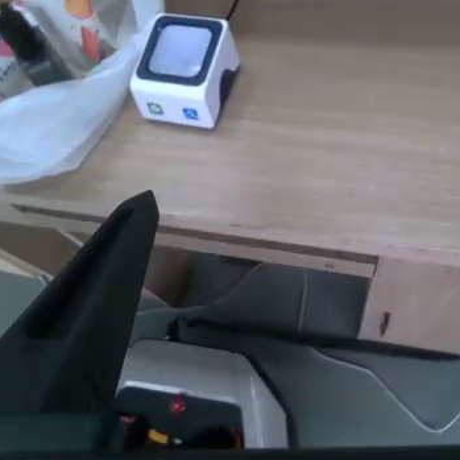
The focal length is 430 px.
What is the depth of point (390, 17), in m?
0.576
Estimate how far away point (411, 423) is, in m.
1.050
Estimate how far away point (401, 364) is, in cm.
110.5
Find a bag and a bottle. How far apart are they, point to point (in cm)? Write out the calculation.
Bag: at (24, 128), depth ≈ 44.4 cm
Bottle: at (45, 67), depth ≈ 45.9 cm
Offset in the image plane ≈ 7.0 cm
Depth offset = 45.9 - 44.4 = 1.5 cm
Straight-line distance = sqrt(offset in the image plane^2 + depth offset^2) = sqrt(7.0^2 + 1.5^2) = 7.2 cm
